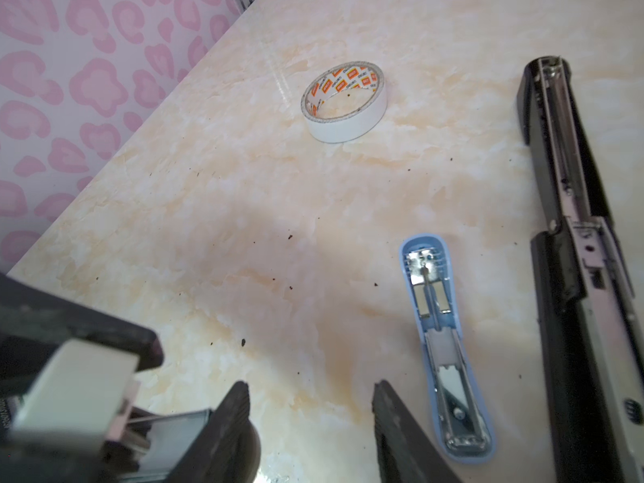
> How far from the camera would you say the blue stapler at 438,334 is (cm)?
About 16.2 cm.
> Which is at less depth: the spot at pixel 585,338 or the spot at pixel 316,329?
The spot at pixel 585,338.
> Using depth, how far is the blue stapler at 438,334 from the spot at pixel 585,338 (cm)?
About 6.4 cm.
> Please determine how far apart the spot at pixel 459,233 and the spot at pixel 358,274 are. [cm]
About 7.7 cm.
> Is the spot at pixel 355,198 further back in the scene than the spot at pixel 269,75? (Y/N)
N.
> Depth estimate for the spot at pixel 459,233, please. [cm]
About 20.2 cm.
